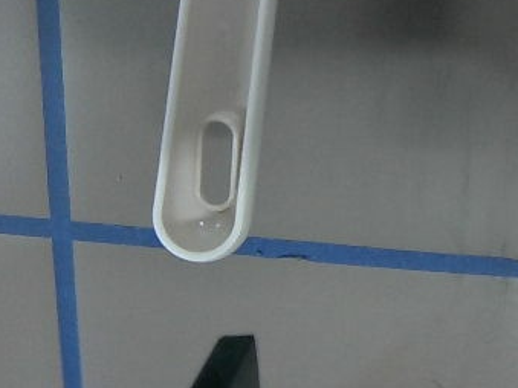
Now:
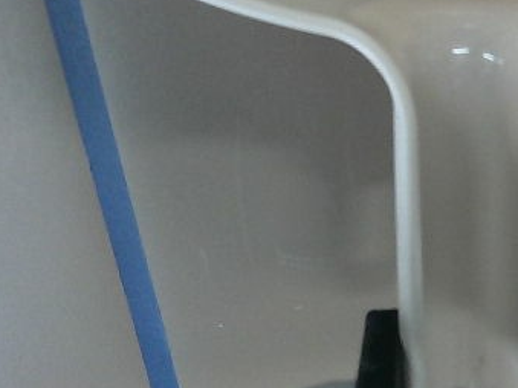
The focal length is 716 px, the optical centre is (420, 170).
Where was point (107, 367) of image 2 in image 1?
[24, 133]
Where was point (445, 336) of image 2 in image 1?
[230, 52]
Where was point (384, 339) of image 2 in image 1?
on the gripper
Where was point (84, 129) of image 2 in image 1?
out of view
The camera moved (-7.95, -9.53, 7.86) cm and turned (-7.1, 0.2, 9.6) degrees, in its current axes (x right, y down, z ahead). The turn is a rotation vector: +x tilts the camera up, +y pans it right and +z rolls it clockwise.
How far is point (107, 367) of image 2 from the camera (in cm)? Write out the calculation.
In image 1: (24, 133)
Lens distortion: small
Corrected for the turn = (24, 133) rotated by (7.1, -0.2, -9.6) degrees = (9, 111)
Disparity in y = 111 - 367 = -256 px
Pixels from centre = 111 - 170 = -59 px
Depth = (focal length · move down - pixels from centre · move ahead) / disparity = (716 · (-9.53) - (-59) · 7.86) / (-256) = (-6823.48 - (-463.74)) / (-256) = -6359.74 / (-256) = 24.8 cm
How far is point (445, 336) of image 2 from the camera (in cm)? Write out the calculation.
In image 1: (230, 52)
Lens distortion: small
Corrected for the turn = (230, 52) rotated by (7.1, -0.2, -9.6) degrees = (197, -6)
Disparity in y = -6 - 336 = -342 px
Pixels from centre = -6 - 170 = -176 px
Depth = (focal length · move down - pixels from centre · move ahead) / disparity = (716 · (-9.53) - (-176) · 7.86) / (-342) = (-6823.48 - (-1383.36)) / (-342) = -5440.12 / (-342) = 15.9 cm
